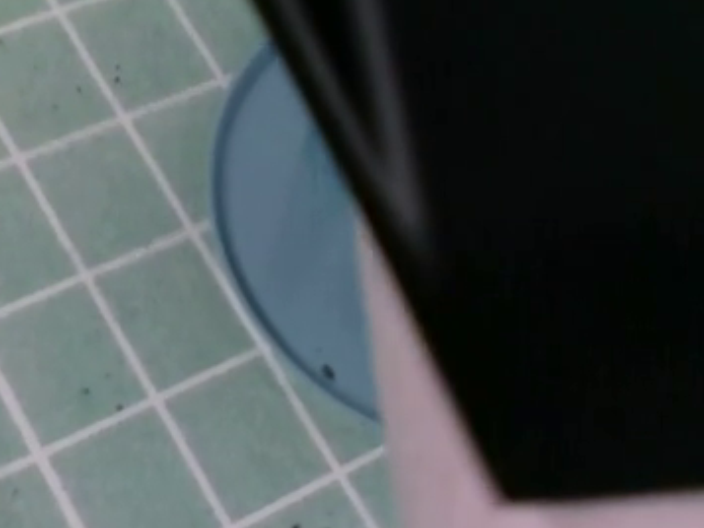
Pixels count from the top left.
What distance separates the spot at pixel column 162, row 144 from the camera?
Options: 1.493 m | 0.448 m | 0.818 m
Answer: 0.448 m
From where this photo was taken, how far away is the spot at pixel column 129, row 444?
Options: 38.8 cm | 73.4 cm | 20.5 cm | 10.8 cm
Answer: 38.8 cm
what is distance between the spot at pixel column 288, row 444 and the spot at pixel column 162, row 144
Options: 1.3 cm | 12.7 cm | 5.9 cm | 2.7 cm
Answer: 12.7 cm
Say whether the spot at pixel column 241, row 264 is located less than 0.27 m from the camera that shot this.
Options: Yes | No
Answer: No
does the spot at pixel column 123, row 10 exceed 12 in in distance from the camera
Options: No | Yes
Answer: Yes
